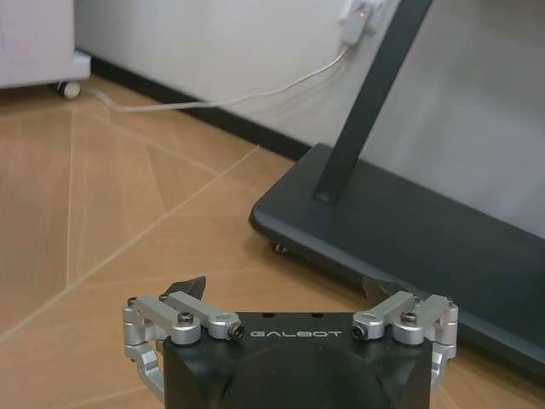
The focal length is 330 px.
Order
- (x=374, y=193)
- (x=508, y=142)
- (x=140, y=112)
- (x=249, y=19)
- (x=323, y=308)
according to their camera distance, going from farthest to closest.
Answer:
(x=140, y=112)
(x=249, y=19)
(x=508, y=142)
(x=374, y=193)
(x=323, y=308)

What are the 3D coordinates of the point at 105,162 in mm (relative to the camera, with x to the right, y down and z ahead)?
(-314, -87, 640)

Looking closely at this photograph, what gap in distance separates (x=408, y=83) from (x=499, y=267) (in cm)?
43.0

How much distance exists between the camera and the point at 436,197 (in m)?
0.763

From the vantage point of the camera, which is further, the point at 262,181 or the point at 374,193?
the point at 262,181

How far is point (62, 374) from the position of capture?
31.7 centimetres

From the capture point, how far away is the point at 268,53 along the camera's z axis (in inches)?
32.30

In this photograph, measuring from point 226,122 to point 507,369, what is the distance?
80.1cm

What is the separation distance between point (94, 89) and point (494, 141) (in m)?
1.011

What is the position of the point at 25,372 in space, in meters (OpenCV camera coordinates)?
(-0.226, 0.154, 0.309)

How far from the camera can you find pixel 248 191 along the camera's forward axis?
0.712 metres

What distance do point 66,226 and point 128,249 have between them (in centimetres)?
9.5

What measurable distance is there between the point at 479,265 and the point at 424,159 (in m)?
0.327

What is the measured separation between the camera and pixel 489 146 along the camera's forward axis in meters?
0.743

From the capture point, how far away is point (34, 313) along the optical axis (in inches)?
14.02

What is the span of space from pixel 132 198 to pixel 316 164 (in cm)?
36.7

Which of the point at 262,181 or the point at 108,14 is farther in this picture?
the point at 108,14

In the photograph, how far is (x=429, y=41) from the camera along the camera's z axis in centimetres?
70.1

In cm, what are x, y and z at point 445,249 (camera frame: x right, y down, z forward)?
(30.1, 7.1, 56.3)

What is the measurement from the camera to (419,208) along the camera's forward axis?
0.677m

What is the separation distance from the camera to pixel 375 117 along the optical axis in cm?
51.9

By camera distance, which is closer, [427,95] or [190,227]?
[190,227]

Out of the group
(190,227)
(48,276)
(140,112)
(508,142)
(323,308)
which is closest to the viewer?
(48,276)
